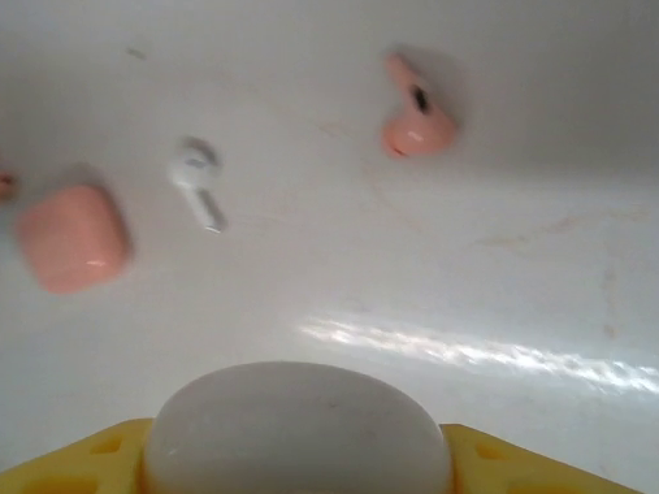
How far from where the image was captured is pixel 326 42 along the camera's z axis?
0.542 ft

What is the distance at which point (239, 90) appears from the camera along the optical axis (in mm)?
183

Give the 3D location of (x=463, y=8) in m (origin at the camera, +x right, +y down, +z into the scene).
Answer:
(0.037, -0.066, 0.147)

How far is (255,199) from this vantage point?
0.19 meters

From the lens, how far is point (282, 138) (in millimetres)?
181

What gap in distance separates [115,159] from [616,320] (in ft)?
0.65

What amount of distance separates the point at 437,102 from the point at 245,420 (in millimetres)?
120

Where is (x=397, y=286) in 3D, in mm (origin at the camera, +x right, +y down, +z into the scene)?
(23, 14, 178)

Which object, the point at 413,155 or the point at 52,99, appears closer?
the point at 413,155

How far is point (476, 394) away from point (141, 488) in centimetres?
13.3

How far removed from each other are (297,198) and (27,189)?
155mm

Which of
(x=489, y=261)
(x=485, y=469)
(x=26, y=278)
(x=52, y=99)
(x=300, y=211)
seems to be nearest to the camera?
(x=485, y=469)

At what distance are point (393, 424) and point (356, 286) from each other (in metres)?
0.12

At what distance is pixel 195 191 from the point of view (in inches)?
8.01

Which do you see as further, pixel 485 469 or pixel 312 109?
pixel 312 109

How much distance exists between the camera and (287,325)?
20.2cm

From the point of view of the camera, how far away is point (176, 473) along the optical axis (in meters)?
0.07

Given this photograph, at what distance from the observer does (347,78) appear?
0.17m

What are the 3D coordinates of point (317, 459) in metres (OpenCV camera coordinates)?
(-0.002, 0.028, 0.065)

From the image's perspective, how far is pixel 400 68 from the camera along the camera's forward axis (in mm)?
155

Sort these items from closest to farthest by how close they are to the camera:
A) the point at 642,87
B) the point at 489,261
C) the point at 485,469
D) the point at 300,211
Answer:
the point at 485,469, the point at 642,87, the point at 489,261, the point at 300,211

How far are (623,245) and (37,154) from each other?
0.804 ft
